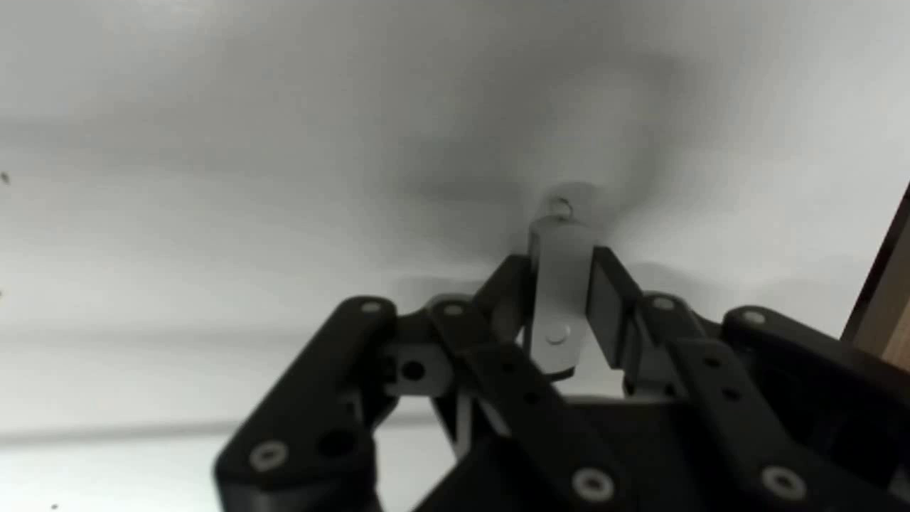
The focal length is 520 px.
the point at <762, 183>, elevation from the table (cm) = 0.0
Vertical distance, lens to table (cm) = 13.6
